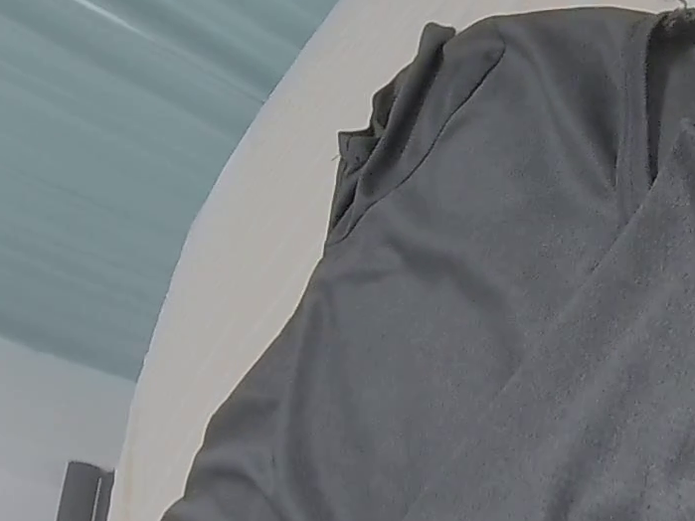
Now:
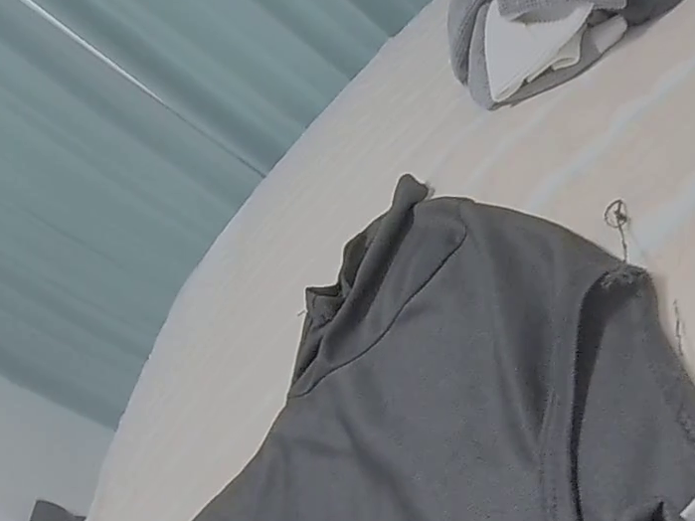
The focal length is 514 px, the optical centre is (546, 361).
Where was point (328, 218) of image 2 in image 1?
[346, 100]
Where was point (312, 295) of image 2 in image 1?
[345, 139]
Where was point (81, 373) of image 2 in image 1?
[102, 329]
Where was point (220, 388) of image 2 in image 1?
[248, 282]
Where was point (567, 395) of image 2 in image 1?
[639, 128]
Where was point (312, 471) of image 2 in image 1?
[359, 300]
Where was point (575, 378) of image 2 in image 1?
[644, 117]
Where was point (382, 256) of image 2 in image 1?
[414, 95]
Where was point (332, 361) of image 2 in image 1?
[371, 197]
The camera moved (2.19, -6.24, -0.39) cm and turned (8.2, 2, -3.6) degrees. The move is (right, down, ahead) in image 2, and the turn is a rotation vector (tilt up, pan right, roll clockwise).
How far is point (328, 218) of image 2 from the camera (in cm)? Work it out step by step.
Same point in image 1: (346, 100)
Lens distortion: too large to triangulate
Depth by eye ≈ 51.6 cm
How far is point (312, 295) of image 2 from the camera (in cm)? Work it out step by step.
Same point in image 1: (345, 139)
Lens distortion: too large to triangulate
Depth by eye ≈ 31.4 cm
